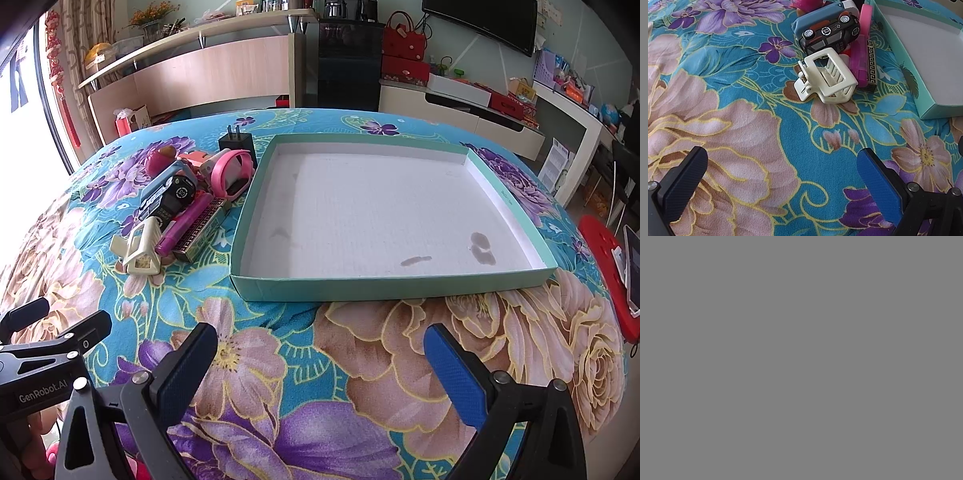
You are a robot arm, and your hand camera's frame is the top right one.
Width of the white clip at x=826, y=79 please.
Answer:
Around 0.055 metres across.
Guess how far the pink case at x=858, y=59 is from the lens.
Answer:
Depth: 0.177 metres.
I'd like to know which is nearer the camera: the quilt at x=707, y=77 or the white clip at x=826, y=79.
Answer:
The white clip is closer.
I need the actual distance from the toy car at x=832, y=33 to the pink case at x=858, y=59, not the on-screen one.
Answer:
Roughly 0.040 metres in a straight line.
